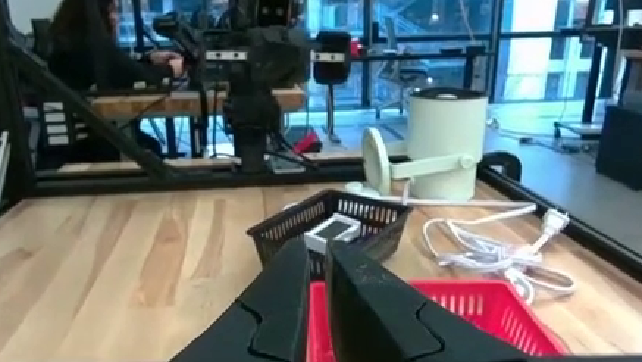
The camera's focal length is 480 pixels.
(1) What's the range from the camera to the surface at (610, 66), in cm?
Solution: 395.8 cm or so.
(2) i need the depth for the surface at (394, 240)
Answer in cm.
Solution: Maybe 51.5 cm.
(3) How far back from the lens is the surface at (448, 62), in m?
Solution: The camera is 4.650 m from the surface at (448, 62).
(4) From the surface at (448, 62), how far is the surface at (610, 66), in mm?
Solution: Approximately 1298 mm.
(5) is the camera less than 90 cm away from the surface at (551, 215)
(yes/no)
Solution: yes
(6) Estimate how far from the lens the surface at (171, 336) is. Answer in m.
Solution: It's 0.395 m away.
